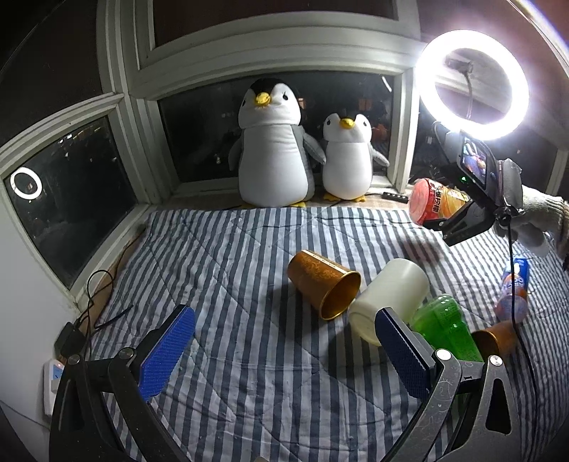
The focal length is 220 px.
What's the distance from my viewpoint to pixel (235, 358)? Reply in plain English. It's 24.9 centimetres away.
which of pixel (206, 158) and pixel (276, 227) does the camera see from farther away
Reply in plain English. Looks like pixel (206, 158).
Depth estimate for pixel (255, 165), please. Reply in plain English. It's 44.5 centimetres away.
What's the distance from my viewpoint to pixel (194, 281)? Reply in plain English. Roughly 35.0 centimetres from the viewpoint.
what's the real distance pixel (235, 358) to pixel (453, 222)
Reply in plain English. Estimated: 35.7 centimetres.
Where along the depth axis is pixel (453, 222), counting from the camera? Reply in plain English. 24.8 centimetres or so.
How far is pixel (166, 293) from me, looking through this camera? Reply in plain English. Roughly 33.5 centimetres from the viewpoint.
